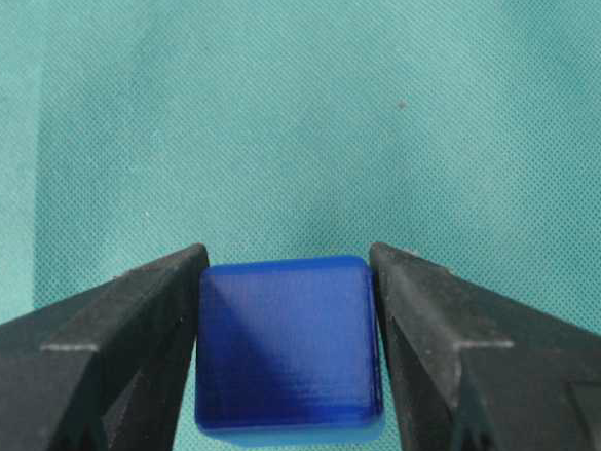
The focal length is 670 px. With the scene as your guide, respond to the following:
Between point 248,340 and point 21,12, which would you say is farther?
point 21,12

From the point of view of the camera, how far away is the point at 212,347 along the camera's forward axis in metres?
0.134

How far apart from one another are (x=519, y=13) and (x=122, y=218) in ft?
0.488

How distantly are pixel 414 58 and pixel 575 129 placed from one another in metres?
0.058

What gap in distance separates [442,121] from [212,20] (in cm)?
8.4

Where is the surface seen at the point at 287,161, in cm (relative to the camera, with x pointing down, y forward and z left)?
(-2.1, 21.7, 0.4)

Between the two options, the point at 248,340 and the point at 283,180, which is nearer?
the point at 248,340

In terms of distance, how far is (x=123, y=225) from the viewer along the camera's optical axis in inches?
8.39

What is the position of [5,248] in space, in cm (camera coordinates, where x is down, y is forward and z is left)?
(0.7, 21.2, 9.4)

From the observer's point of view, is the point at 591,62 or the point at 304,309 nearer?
the point at 304,309

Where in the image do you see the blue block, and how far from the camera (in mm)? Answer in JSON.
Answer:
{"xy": [289, 343], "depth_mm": 132}

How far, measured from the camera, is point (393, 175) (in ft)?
0.712

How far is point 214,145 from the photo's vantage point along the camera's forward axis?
218 mm

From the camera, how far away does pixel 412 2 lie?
0.750ft

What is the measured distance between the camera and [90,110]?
0.222 metres

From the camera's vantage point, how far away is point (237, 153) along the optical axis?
0.218 metres

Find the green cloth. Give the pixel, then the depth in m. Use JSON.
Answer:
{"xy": [277, 103], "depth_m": 0.221}

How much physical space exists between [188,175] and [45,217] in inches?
1.87

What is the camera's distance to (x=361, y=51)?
0.225 m
